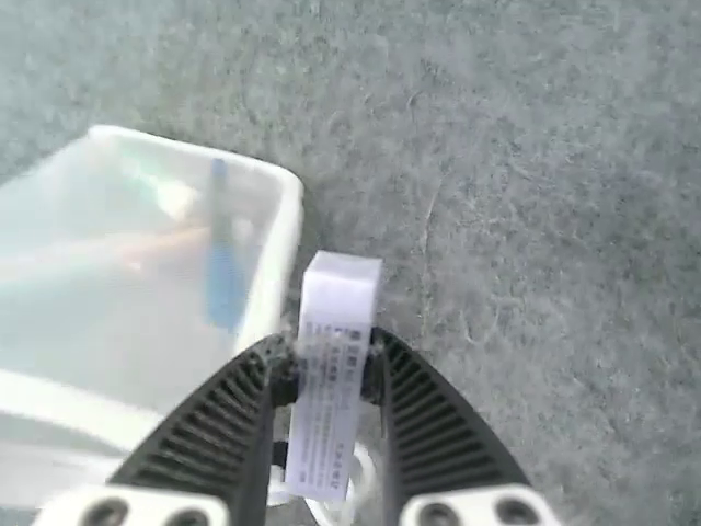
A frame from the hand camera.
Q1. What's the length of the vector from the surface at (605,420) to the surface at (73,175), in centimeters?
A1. About 36.1 cm.

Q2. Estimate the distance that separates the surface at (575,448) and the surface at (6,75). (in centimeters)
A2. About 43.8 cm.

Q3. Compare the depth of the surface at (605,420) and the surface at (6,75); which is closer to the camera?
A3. The surface at (605,420).

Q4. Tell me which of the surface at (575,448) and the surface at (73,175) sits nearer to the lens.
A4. The surface at (575,448).

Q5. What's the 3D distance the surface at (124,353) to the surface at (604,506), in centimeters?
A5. About 29.3 cm.

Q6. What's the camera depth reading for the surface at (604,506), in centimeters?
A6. About 27.5 cm.

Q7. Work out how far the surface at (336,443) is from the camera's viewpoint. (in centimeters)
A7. About 12.8 cm.

